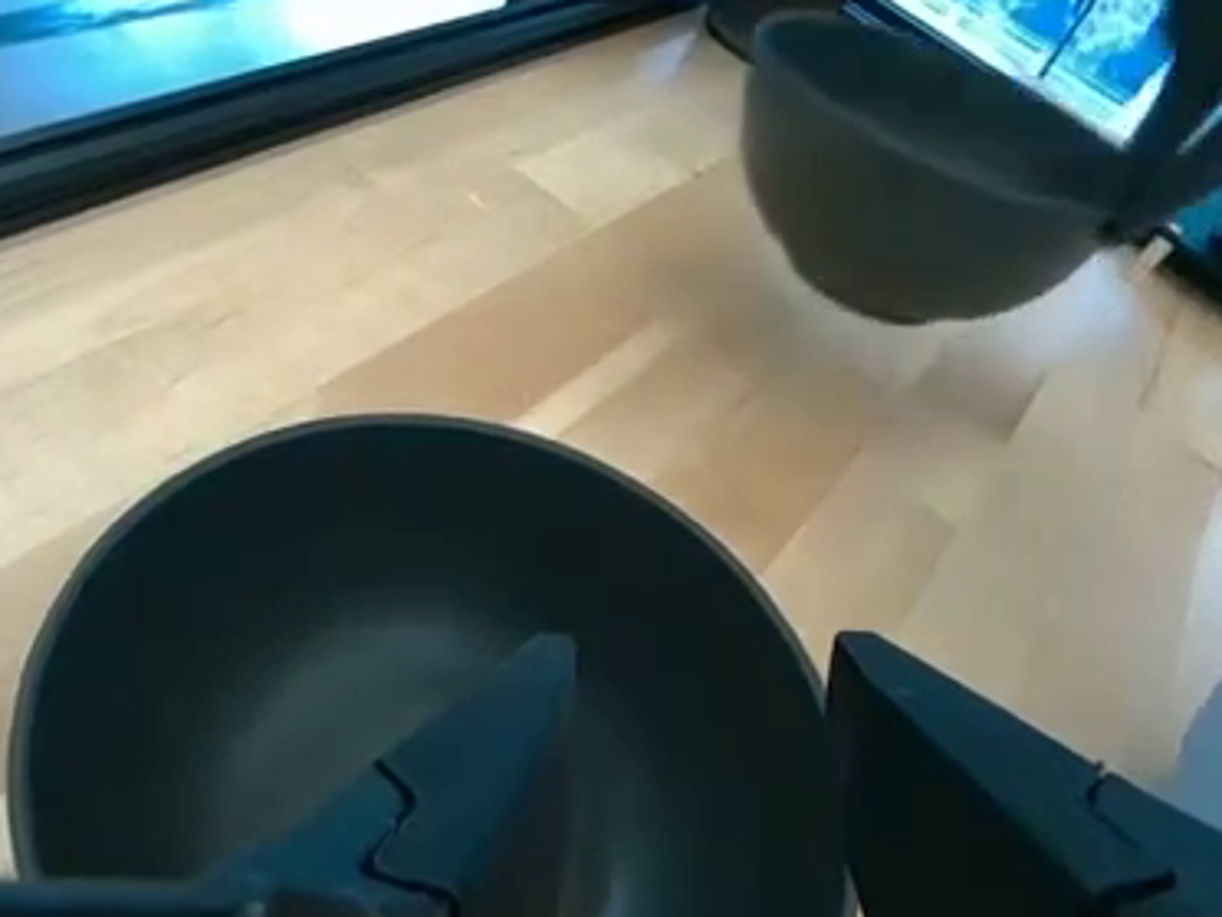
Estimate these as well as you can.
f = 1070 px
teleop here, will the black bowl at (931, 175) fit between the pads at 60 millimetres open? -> no
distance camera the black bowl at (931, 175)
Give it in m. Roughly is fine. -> approximately 0.33 metres
